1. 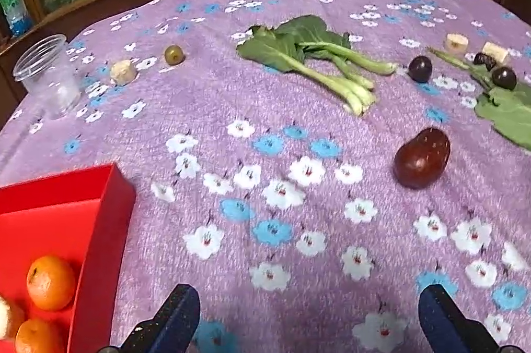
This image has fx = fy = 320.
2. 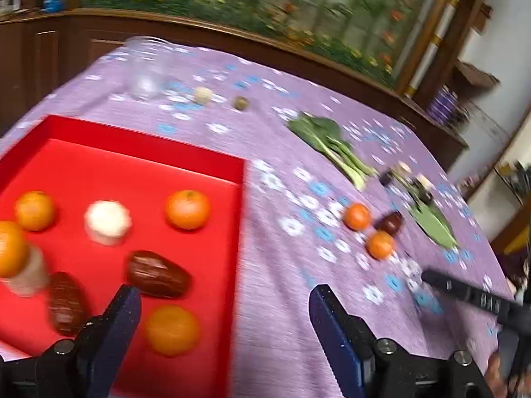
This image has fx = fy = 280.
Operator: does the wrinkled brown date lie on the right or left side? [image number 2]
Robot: Left.
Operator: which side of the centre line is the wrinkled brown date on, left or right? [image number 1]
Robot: Right.
